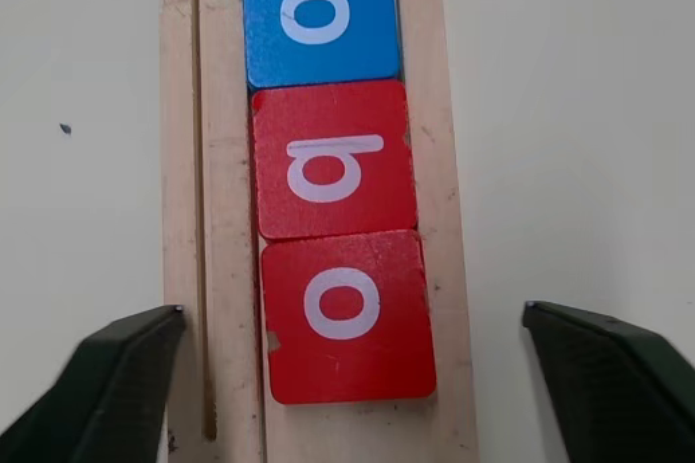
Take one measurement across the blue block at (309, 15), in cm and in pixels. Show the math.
Physical size ~ 2.9 cm
Edge pixels: (245, 20), (395, 9)
Size in pixels = sqrt((395 - 245)**2 + (20 - 9)**2) = 150 px
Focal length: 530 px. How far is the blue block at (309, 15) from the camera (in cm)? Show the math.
Depth = focal length * physical size / size in pixels = 530 * 2.9 / 150 = 10.2 cm
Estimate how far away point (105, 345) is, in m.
0.075
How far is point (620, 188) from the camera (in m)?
0.107
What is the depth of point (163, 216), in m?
0.106
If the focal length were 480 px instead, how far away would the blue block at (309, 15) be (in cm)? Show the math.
Depth = focal length * physical size / size in pixels = 480 * 2.9 / 150 = 9.3 cm
